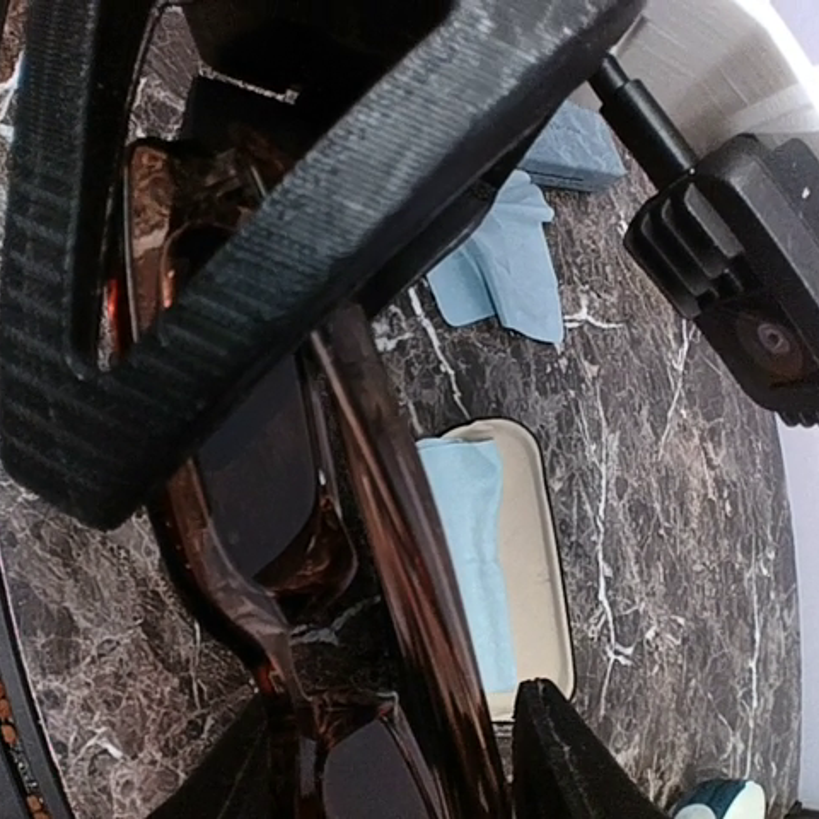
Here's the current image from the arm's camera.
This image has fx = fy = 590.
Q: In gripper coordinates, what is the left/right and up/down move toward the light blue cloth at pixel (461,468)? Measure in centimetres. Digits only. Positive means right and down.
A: 2.7, 6.2
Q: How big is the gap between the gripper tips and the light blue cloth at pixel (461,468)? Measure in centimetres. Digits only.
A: 19.6
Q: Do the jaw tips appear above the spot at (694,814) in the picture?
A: yes
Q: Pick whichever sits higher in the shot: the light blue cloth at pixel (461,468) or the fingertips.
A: the light blue cloth at pixel (461,468)
